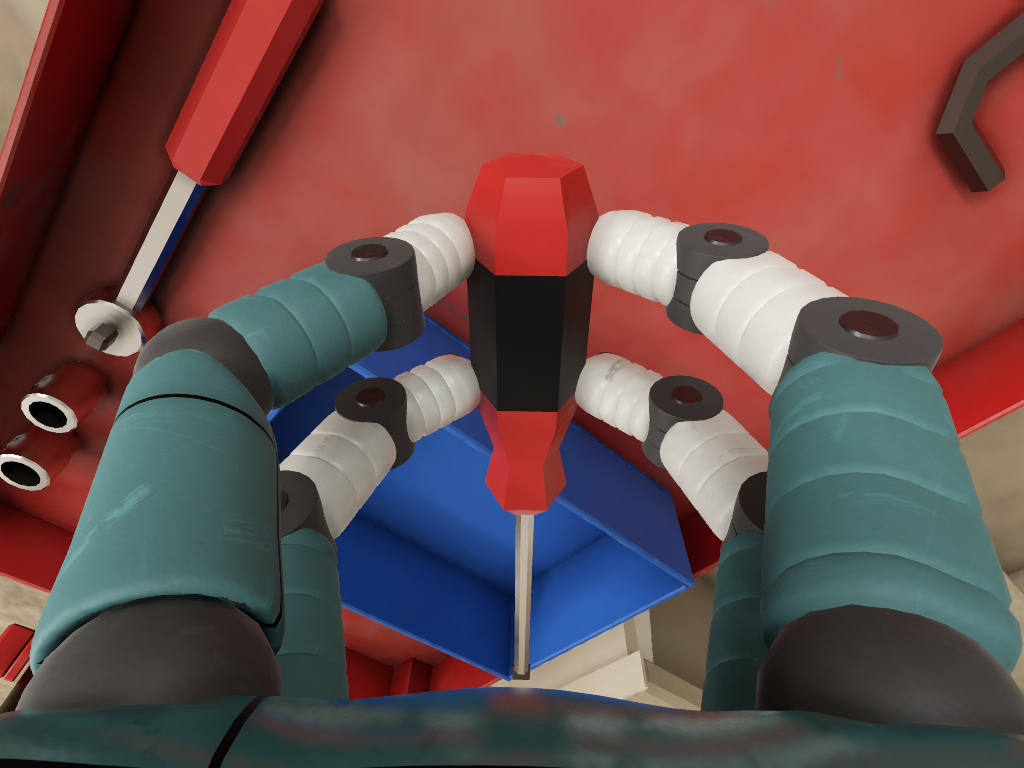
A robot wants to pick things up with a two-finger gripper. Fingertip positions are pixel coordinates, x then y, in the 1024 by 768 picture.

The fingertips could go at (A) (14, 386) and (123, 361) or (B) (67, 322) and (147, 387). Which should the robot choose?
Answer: A

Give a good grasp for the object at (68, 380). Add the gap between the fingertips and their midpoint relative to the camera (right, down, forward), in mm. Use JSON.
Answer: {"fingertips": [[34, 356], [119, 412]], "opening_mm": 50, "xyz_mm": [-247, 1, 320]}

